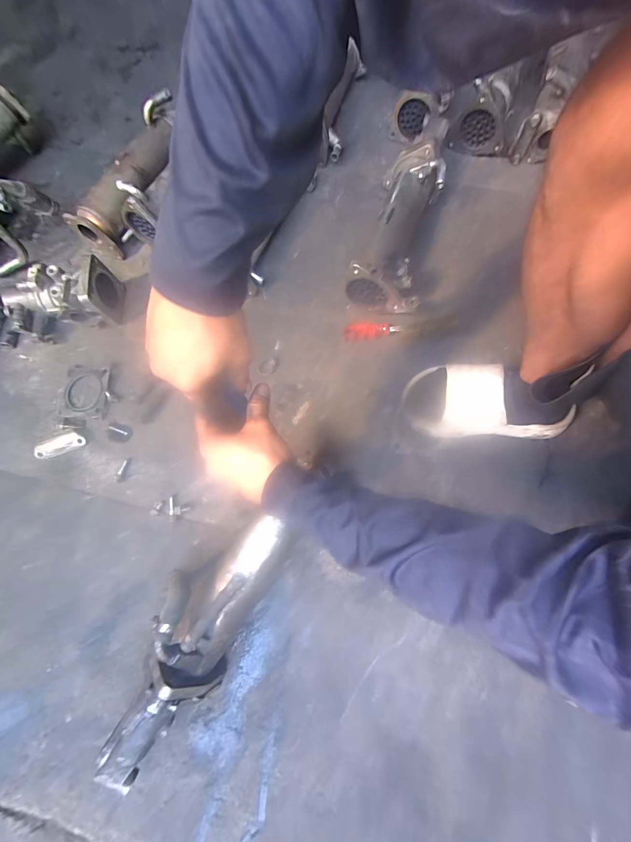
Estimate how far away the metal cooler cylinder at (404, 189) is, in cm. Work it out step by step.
Edges: (434, 98), (388, 312)
Physical size ≈ 43.0 cm
Apparent size = √((434 - 388)² + (312 - 98)²) = 219 px
Focal length ≈ 340 px
Distance from the camera = focal length × physical size / apparent size = 340 × 43.0 / 219 = 66.8 cm
